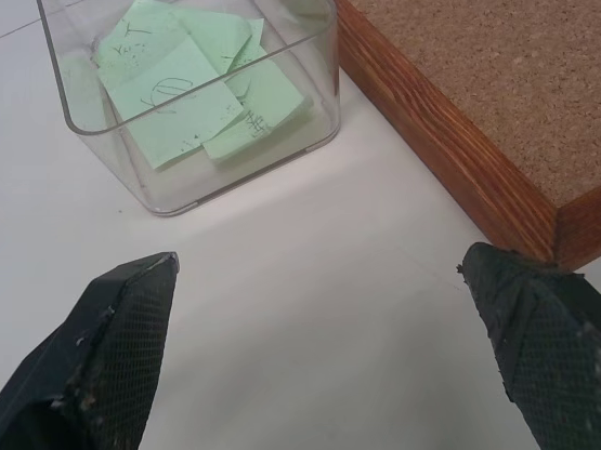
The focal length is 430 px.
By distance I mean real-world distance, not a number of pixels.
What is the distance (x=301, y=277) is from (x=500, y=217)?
75 mm

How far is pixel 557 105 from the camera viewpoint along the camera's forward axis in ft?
0.522

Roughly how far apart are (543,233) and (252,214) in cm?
11.0

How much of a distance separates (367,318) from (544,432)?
8.1cm

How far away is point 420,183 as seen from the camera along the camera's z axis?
174mm

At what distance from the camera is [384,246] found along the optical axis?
6.49 inches

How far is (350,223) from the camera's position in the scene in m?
0.173

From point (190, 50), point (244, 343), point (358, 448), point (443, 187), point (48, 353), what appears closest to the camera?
point (48, 353)

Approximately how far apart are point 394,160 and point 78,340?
0.148m

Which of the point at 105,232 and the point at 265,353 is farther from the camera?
the point at 105,232

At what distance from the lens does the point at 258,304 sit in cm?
16.1

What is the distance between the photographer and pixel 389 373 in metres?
0.139

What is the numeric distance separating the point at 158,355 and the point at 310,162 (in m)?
0.123

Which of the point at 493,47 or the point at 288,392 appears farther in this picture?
the point at 493,47

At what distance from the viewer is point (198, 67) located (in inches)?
8.16

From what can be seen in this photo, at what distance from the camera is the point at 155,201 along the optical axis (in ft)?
0.633

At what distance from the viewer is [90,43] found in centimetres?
23.3

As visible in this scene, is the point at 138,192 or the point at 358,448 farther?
the point at 138,192

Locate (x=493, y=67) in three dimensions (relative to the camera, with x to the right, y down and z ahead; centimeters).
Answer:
(7.9, -6.5, 17.4)

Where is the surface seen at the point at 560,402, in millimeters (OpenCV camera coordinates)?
(42, 29, 68)

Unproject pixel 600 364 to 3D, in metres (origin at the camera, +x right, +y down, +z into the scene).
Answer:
(0.043, 0.020, 0.061)

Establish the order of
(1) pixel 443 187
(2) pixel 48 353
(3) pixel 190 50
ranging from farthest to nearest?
(3) pixel 190 50 > (1) pixel 443 187 > (2) pixel 48 353

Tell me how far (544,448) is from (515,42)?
162mm
